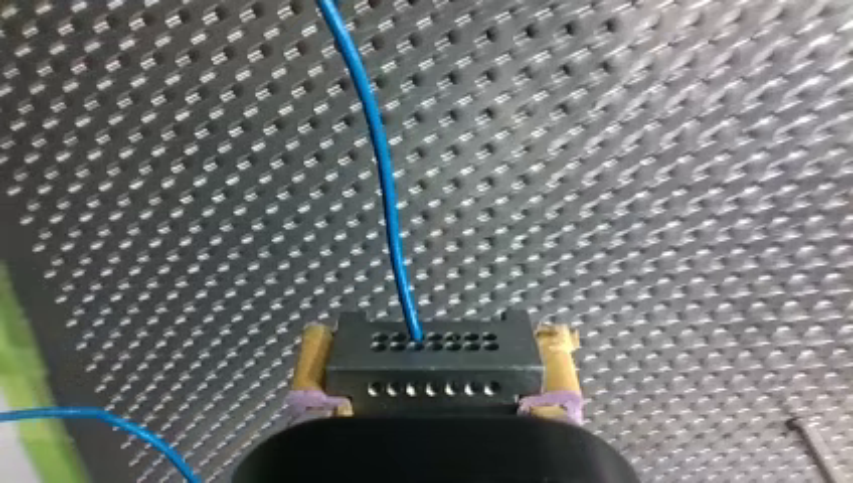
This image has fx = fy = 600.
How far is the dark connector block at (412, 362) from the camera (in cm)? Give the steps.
Real size ≈ 4.0 cm
Endpoints: (326, 364), (539, 361)
Size in pixels = sqrt((539 - 326)^2 + (364 - 361)^2) = 213 px
Distance from the camera = focal length * real size / size in pixels = 600 * 4.0 / 213 = 11.3 cm
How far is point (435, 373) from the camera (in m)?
0.113
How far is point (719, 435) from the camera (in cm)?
44.6
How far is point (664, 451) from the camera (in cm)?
45.8
